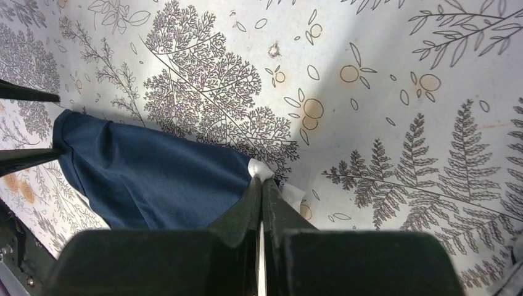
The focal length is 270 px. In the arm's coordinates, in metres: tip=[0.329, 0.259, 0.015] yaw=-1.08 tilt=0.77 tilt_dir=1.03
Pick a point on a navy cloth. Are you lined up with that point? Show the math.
Navy cloth: at (158, 181)
Spot straight below the gripper: (271, 177)
Error right in the picture ~ -0.082 m
Error up in the picture ~ -0.012 m
Picture right, in the arm's axes = (cos(yaw), sin(yaw)) = (cos(-1.08), sin(-1.08)) = (0.471, -0.882)
Picture up, in the arm's axes = (-sin(yaw), cos(yaw)) = (0.882, 0.471)
Move = error right * picture right + error up * picture up = -0.082 * (0.471, -0.882) + (-0.012) * (0.882, 0.471) = (-0.049, 0.067) m
Goal = tip + move = (0.329, 0.259) + (-0.049, 0.067) = (0.280, 0.326) m
Distance to move = sqrt((-0.049)**2 + 0.067**2) = 0.083 m
Lined up (within 0.02 m)? 0.083 >= 0.02, so no
